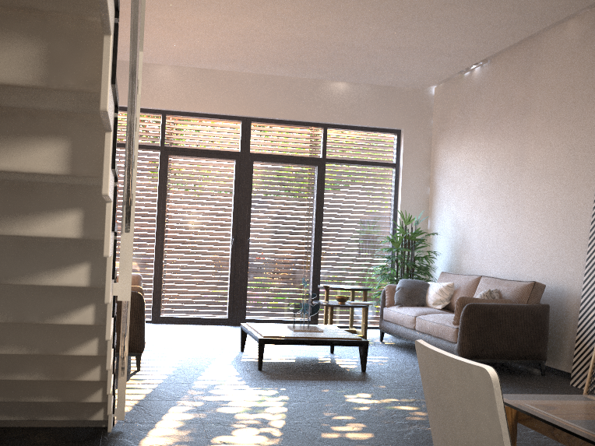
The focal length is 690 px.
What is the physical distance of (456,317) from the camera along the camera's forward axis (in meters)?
6.78

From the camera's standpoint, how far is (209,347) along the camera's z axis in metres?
7.41

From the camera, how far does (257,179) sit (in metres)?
9.71

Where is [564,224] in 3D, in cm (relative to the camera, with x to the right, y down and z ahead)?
(264, 2, 697)

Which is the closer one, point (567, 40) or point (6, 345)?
point (6, 345)

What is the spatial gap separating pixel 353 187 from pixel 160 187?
2.77 m

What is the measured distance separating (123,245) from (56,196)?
0.62 meters

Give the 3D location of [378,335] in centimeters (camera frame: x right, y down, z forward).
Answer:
(108, 151, 933)

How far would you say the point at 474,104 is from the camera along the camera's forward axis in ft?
29.3

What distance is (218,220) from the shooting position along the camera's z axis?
31.4 feet

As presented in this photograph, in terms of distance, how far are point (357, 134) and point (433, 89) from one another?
129 cm

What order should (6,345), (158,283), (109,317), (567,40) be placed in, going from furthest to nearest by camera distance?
(158,283)
(567,40)
(6,345)
(109,317)

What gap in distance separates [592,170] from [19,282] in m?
5.70

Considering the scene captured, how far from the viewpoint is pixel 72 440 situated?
3771mm

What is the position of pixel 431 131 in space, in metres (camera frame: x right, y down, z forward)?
(1.95, -1.32, 10.15)

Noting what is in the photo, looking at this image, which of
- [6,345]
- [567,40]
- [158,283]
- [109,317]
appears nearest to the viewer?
[109,317]

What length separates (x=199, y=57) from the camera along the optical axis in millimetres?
8549

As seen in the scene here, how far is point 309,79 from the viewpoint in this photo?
974cm

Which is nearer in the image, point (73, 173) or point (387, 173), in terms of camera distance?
point (73, 173)

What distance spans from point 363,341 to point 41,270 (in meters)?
4.46

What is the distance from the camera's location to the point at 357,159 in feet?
33.0

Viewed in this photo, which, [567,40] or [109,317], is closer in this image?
[109,317]

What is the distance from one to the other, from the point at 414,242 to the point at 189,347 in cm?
355
